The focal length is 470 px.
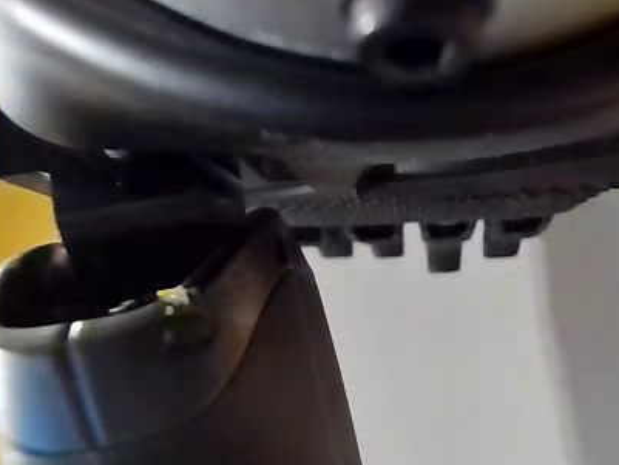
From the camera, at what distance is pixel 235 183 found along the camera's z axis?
75 mm

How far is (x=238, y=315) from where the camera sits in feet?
0.213

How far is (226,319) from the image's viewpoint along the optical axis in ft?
0.208

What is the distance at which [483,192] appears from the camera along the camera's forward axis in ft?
0.252

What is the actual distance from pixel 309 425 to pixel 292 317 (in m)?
0.018

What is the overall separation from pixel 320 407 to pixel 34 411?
39mm

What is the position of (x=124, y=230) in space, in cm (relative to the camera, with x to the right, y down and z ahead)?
(-2.7, 0.0, 7.3)

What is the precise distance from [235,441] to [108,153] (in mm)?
44

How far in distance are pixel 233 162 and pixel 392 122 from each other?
0.025 m

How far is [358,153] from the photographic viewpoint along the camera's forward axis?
6.1 centimetres

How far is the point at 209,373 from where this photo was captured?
6.0cm

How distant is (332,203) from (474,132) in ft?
0.102

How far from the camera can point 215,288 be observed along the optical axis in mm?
63

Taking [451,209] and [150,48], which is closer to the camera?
[150,48]

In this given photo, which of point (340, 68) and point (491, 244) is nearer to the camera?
point (340, 68)

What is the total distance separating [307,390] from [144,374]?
0.026m

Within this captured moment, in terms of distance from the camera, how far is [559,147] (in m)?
0.060

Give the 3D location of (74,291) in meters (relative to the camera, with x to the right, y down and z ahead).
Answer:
(-0.036, 0.009, 0.076)

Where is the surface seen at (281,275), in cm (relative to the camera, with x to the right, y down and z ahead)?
(-0.4, 0.7, 7.5)

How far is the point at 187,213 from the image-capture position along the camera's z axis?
0.234ft

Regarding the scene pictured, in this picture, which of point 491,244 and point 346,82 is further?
point 491,244
